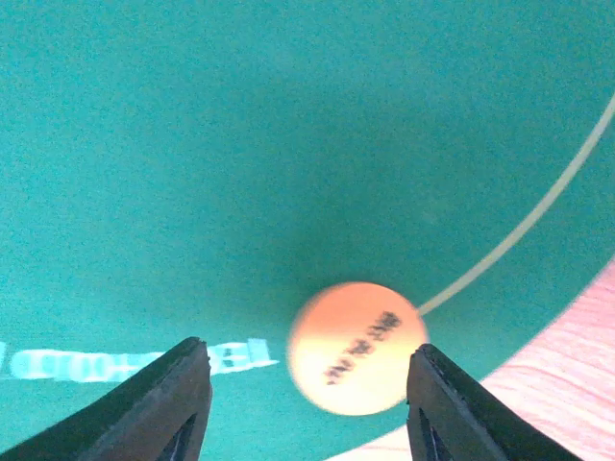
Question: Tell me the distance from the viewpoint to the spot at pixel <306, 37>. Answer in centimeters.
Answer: About 13.0cm.

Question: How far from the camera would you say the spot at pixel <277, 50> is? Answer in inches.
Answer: I'd say 5.1in.

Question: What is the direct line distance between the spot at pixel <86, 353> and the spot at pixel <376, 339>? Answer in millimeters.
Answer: My estimate is 102mm.

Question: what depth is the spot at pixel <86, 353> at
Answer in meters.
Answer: Around 0.129m.

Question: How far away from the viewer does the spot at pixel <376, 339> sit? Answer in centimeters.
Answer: The spot at pixel <376, 339> sits about 13.4cm away.

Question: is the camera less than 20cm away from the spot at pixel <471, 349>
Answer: yes

